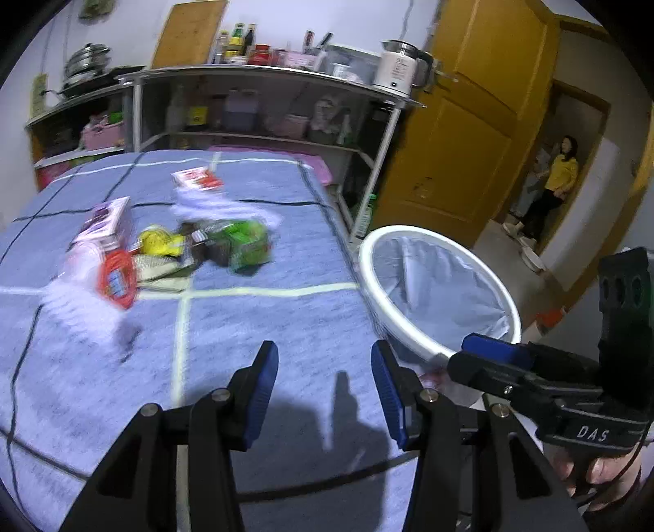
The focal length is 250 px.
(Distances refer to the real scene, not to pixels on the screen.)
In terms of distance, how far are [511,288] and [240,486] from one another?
1799 mm

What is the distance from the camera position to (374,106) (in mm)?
1061

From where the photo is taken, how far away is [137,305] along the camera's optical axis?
0.166 meters

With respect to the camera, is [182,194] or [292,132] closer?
[182,194]

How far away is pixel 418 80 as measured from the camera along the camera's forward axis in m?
0.698

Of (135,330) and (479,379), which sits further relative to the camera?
(135,330)

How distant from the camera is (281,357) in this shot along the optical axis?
0.171 m

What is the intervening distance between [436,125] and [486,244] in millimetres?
1190

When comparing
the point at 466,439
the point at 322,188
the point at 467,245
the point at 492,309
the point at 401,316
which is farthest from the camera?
the point at 467,245

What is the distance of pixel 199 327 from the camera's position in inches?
6.71

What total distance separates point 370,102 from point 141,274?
1348 mm

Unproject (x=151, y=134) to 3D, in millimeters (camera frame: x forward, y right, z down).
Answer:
(784, -766, -653)

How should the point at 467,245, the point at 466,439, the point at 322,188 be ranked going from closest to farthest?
the point at 466,439 → the point at 322,188 → the point at 467,245

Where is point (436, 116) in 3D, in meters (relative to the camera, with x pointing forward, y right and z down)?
(0.890, 0.520, -0.760)

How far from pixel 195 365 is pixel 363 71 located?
1.194 metres

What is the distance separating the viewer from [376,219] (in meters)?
1.271

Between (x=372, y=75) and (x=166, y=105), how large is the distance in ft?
3.171

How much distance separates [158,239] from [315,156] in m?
1.066

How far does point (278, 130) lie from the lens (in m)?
1.011

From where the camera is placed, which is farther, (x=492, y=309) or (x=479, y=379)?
(x=492, y=309)

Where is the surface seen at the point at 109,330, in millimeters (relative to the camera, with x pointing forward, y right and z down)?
(116, -138, 32)

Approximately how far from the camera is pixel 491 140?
967 millimetres

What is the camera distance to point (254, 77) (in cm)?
88.0
